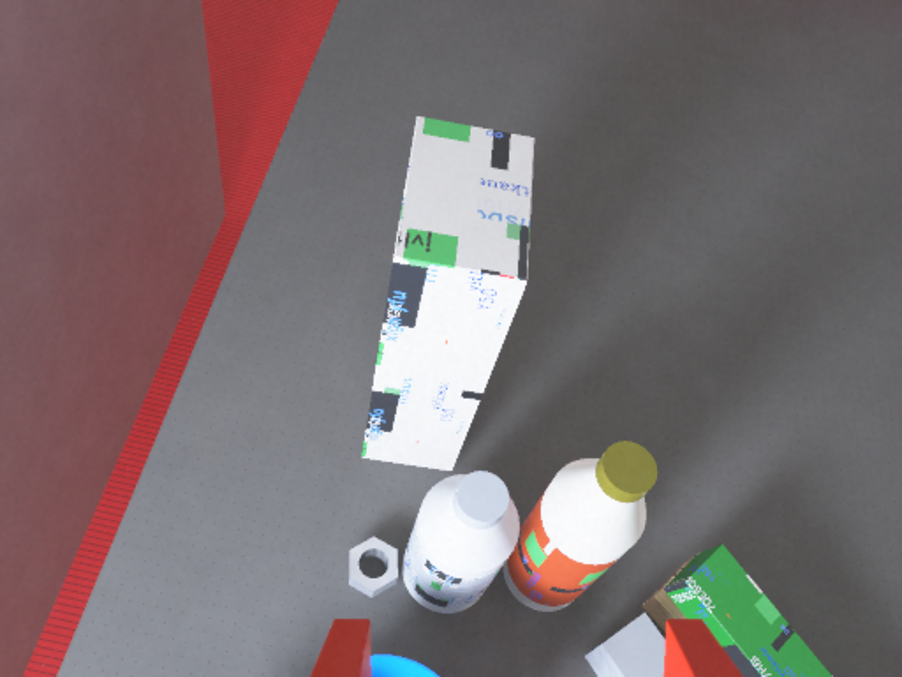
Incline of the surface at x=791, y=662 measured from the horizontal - 9°
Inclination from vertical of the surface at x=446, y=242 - 90°
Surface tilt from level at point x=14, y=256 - 90°
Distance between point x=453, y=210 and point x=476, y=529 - 0.180 m
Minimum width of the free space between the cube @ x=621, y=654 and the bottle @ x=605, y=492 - 0.033 m
